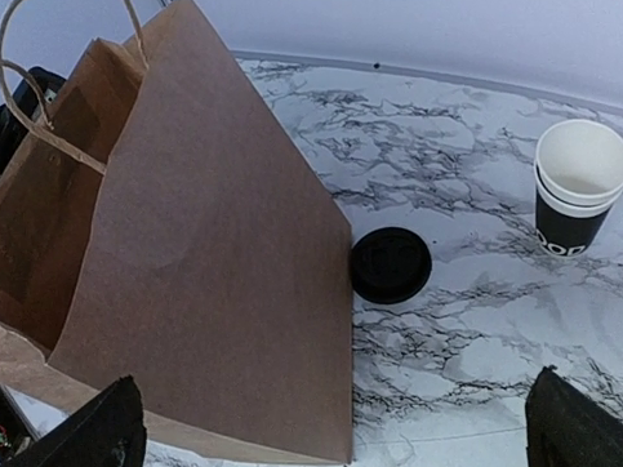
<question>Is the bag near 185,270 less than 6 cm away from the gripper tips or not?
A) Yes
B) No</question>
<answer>B) No</answer>
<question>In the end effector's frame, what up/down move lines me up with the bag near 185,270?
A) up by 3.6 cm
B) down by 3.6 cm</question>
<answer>B) down by 3.6 cm</answer>
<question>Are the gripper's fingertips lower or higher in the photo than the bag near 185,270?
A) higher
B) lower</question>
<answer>B) lower</answer>
